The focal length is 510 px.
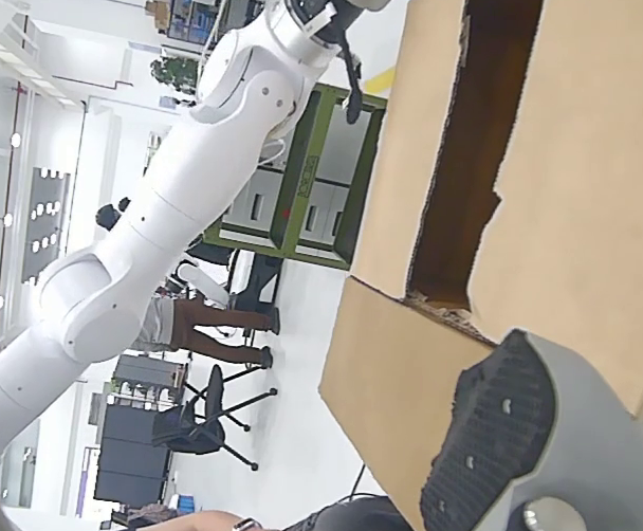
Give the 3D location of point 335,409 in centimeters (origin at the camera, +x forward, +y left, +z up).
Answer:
(44.3, -1.1, -12.7)

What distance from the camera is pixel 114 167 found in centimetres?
650.7

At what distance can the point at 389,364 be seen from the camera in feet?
1.24

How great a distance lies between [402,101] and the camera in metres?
0.43

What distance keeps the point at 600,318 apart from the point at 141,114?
7.04 meters

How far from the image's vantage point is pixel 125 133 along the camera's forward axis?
6488mm

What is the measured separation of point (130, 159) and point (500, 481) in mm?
7123

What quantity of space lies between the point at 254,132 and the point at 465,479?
0.46 metres

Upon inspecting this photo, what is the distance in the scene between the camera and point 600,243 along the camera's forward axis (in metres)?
0.23

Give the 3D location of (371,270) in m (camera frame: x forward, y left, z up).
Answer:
(0.436, -0.038, -0.005)

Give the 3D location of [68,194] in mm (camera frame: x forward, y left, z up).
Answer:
(6450, 3424, 989)

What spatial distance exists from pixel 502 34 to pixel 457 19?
0.10m

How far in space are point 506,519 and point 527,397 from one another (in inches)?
0.84

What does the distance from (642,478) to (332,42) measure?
46.1 centimetres

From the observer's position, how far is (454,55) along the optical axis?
361 mm

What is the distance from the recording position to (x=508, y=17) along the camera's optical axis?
17.30 inches

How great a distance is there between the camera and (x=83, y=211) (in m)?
6.49

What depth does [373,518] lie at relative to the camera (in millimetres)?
973
